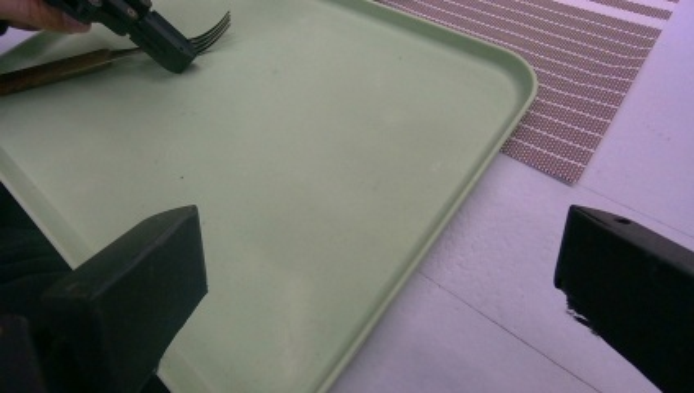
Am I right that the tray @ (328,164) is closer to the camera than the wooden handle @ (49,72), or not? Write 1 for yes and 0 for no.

1

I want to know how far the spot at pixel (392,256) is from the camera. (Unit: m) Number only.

0.183

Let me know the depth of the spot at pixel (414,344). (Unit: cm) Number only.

16.3

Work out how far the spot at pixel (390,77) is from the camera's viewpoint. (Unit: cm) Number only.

24.5

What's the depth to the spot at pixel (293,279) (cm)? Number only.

18.3

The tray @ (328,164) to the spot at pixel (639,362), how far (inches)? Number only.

6.7

